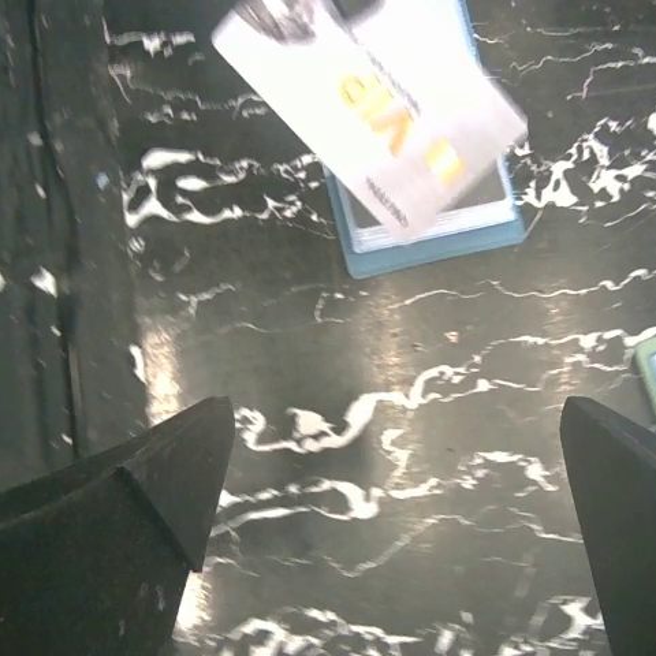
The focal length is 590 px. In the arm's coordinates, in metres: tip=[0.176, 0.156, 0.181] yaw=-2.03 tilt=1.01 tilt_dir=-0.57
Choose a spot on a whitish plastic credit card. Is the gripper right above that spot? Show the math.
Whitish plastic credit card: at (376, 85)
Spot straight below the gripper: (342, 410)
Error right in the image ≈ -0.001 m
Error up in the image ≈ 0.100 m
Image right, in the arm's axes = (cos(yaw), sin(yaw)) = (cos(-2.03), sin(-2.03)) = (-0.443, -0.896)
Image up, in the arm's axes = (-sin(yaw), cos(yaw)) = (0.896, -0.443)
Move = error right × image right + error up × image up = -0.001 × (-0.443, -0.896) + 0.100 × (0.896, -0.443) = (0.090, -0.043) m
Goal = tip + move = (0.176, 0.156) + (0.090, -0.043) = (0.266, 0.113) m
Distance to move = √(0.090² + (-0.043)²) = 0.100 m
Lined up (within 0.02 m)? 0.100 ≥ 0.02, so no
